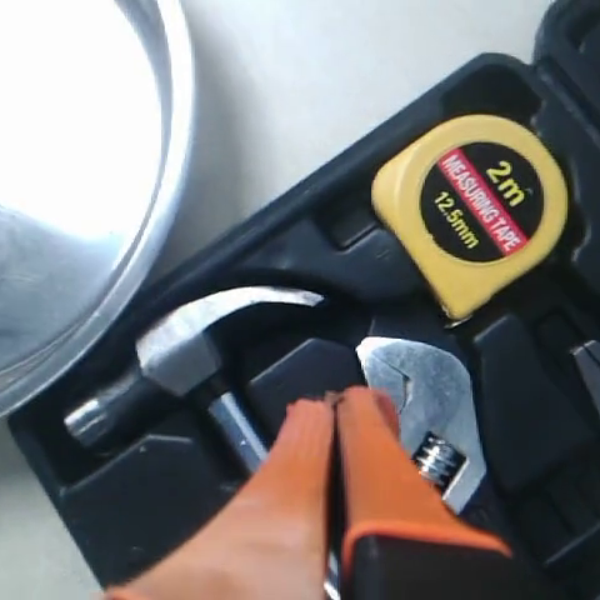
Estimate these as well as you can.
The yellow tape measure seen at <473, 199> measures 5.6 cm across.
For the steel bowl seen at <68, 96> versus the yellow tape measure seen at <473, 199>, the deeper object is the steel bowl.
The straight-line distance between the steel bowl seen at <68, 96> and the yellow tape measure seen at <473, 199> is 16.6 cm.
